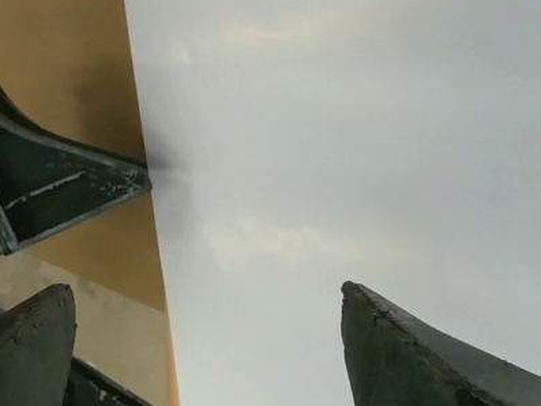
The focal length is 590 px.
Estimate the camera's range to point (x=66, y=181). Answer in centimetres.
Answer: 31.0
Give me the depth of point (x=478, y=358). Answer in centimetres.
Answer: 9.8
What's the spatial distance between point (x=303, y=131) and point (x=57, y=66), in centimetres?
Answer: 21.5
Would point (x=330, y=301) be more than 60 centimeters from the camera in this shot?
Answer: No.
Could you estimate how far point (x=303, y=131) is from the camera, in centimetres?
Answer: 31.3
How much extra depth does point (x=44, y=117) have over point (x=260, y=226), in centimetres?
Answer: 10.3
how far is it point (x=260, y=226) to point (x=330, y=301)
Answer in centimetres.
Answer: 5.7
